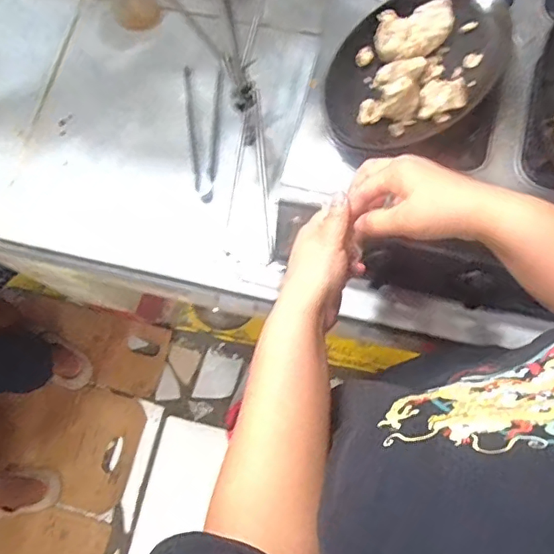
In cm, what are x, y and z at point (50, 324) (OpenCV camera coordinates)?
(-63.2, 13.2, 143.2)

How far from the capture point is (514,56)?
0.595 metres

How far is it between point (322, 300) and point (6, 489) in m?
1.247

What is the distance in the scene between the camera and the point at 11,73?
76.4cm

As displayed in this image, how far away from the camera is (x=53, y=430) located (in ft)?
4.437

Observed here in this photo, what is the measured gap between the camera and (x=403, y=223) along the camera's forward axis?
1.375 ft

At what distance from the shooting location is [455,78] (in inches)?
22.22

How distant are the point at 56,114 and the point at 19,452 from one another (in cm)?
96.9

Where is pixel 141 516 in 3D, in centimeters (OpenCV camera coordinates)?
(-35.3, 62.6, 133.8)

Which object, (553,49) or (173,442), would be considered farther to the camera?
(173,442)

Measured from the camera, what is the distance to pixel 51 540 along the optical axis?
4.313ft

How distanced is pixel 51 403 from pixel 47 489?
219 millimetres

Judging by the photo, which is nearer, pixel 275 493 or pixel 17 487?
pixel 275 493

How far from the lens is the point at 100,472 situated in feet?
4.447

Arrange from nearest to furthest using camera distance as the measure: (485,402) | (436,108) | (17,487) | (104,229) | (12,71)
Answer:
(485,402)
(436,108)
(104,229)
(12,71)
(17,487)

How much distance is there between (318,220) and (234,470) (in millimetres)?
230

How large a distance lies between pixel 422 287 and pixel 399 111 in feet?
0.661

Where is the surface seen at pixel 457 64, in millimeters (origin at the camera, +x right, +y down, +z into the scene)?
(203, -239, 578)

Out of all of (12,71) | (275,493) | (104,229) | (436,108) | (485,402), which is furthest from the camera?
(12,71)

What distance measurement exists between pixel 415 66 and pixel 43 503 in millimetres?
1348

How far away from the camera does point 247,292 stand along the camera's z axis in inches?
25.96

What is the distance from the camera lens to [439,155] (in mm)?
564

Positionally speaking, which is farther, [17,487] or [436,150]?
[17,487]
